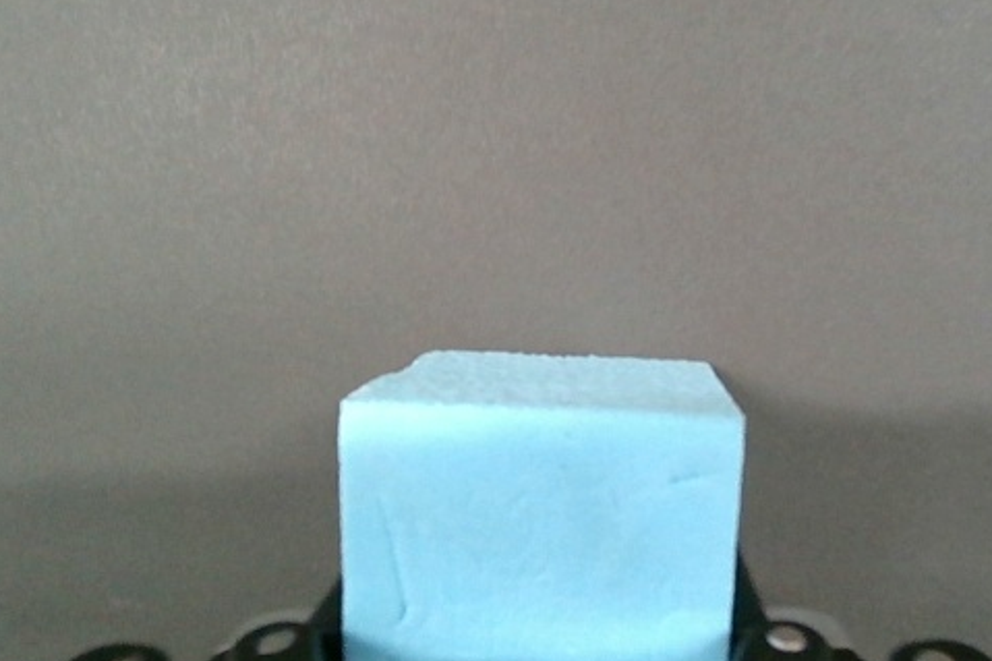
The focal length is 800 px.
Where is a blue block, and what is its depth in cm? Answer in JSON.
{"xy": [539, 506], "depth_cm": 11.8}
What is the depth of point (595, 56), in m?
0.164
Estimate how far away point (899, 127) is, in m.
0.161
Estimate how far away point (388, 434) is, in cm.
11.6
